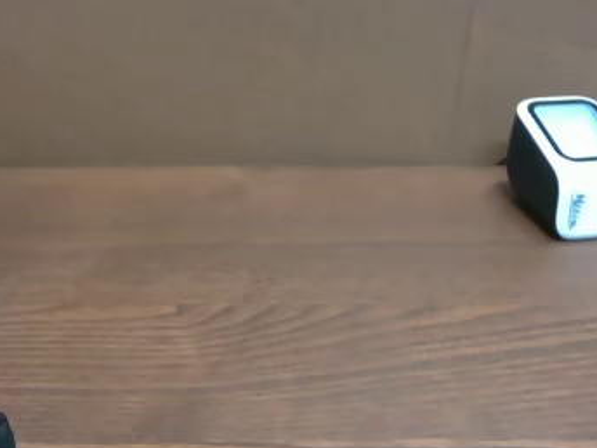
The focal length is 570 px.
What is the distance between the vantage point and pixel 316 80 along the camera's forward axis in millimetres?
596

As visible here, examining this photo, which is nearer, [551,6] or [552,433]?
[552,433]

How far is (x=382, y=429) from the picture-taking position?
30.5 cm

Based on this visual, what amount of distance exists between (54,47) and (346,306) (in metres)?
0.419

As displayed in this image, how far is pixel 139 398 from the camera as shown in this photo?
1.070ft

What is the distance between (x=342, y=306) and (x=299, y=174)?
234mm

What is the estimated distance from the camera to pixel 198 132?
625 mm

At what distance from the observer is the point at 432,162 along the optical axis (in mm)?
631

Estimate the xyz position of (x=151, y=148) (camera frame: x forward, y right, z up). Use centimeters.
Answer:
(63.4, -16.4, 8.4)

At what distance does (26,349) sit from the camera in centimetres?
36.3

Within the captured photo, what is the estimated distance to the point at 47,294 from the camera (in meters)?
0.418

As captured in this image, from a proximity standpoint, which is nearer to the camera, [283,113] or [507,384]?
[507,384]

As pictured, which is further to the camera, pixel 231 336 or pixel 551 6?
pixel 551 6

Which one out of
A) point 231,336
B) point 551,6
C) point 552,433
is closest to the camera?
point 552,433

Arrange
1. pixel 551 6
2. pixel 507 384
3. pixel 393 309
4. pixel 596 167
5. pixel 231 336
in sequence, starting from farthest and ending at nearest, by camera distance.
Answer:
pixel 551 6, pixel 596 167, pixel 393 309, pixel 231 336, pixel 507 384

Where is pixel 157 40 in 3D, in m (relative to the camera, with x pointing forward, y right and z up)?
(0.583, -0.144, 0.187)

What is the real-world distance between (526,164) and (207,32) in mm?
337

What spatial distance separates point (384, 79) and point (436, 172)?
114 millimetres

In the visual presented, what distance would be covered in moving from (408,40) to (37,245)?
402 millimetres

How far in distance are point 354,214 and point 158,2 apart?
0.286m

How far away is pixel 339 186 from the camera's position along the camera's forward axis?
1.900ft

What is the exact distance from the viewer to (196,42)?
0.582 m

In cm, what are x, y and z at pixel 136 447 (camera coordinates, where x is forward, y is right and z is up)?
(29.6, -8.7, -11.9)
